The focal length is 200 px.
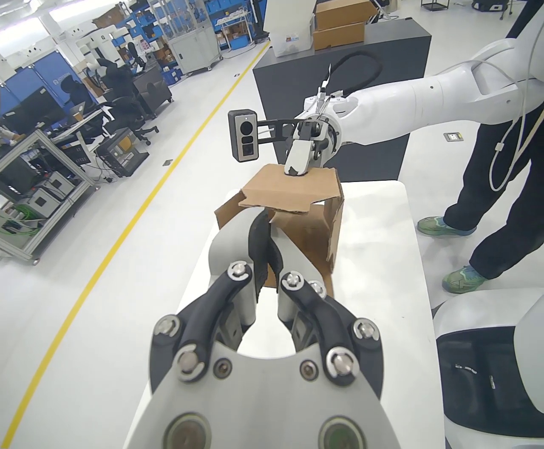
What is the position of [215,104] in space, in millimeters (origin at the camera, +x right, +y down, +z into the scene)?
(-806, -1992, 3249)

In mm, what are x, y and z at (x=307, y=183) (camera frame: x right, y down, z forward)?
(38, -39, 182)

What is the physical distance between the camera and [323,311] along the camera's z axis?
78 millimetres

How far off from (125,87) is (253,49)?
3540 millimetres

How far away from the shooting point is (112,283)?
157.2 centimetres

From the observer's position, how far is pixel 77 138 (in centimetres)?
235.9

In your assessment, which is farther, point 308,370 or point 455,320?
point 455,320

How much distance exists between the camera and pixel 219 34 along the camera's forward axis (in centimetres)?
554.6

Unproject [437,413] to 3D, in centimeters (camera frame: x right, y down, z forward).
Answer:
(28.8, 31.1, 29.9)

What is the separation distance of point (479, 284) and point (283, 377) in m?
1.325

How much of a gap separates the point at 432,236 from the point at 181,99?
15.340 feet

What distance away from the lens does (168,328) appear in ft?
0.248

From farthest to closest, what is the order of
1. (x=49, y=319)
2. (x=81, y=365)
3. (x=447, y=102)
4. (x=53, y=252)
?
(x=53, y=252) → (x=49, y=319) → (x=81, y=365) → (x=447, y=102)

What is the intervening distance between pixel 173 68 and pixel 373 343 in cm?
742.4

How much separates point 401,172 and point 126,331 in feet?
7.332

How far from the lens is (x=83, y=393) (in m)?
1.126

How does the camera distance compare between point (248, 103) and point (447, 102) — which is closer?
point (447, 102)

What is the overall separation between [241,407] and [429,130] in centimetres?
227.9

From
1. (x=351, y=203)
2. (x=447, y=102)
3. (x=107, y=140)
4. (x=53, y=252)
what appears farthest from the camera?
(x=107, y=140)

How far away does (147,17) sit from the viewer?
5.378m

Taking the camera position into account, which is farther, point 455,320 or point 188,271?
point 188,271

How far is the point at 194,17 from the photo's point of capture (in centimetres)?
440.5

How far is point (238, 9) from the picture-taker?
5.033 m
